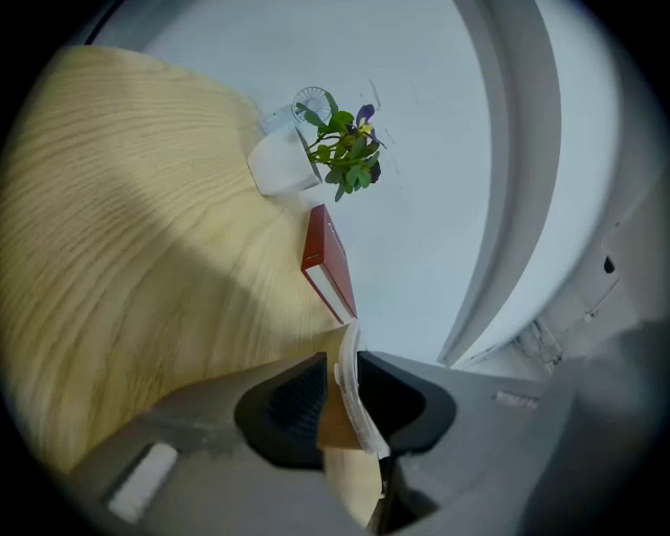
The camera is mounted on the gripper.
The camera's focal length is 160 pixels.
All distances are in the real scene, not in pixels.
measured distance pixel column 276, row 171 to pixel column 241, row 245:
3.4in
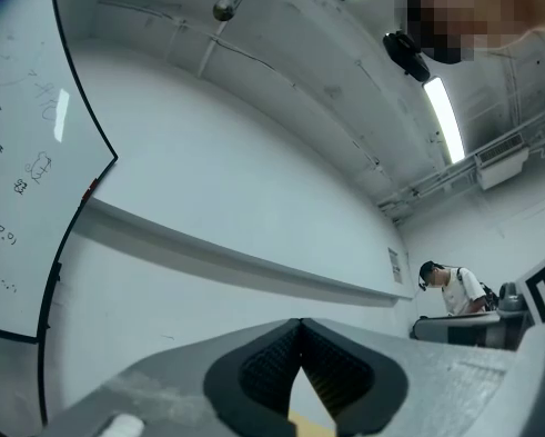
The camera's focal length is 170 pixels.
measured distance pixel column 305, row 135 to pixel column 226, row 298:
71.7in
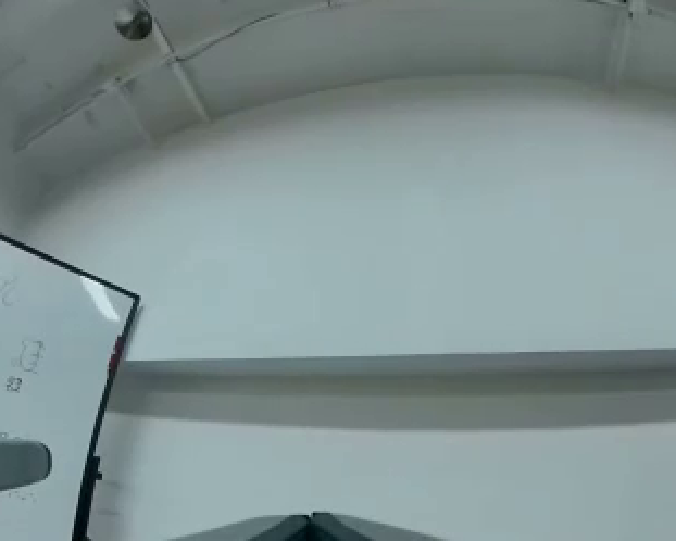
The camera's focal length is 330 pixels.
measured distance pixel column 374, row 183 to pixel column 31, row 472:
45.3in
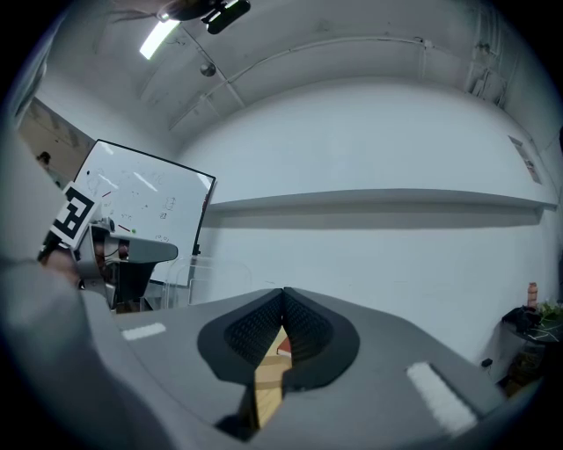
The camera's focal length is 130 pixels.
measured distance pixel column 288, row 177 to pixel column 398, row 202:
24.7in
